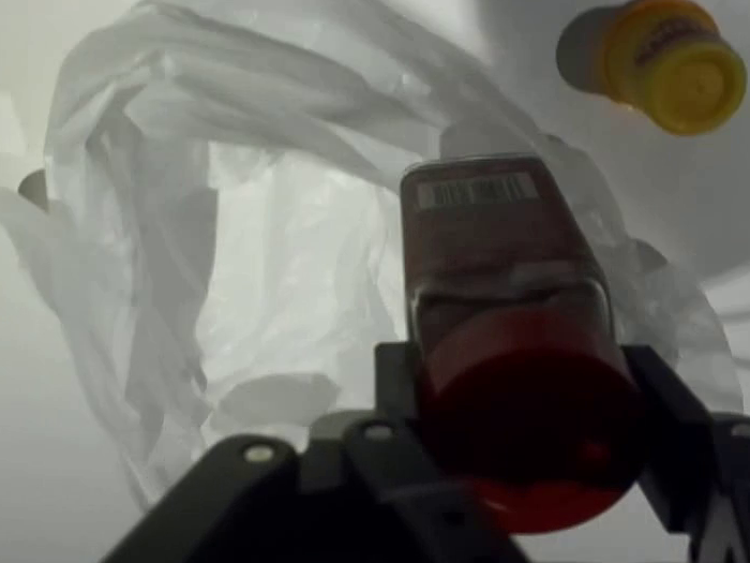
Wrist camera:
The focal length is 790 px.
Find the true width of the red-capped bottle.
a: 3.6 centimeters
b: 6.7 centimeters
a: 3.6 centimeters
what is distance of the red-capped bottle to the camera
a: 23.3 centimeters
b: 14.0 centimeters
b: 14.0 centimeters
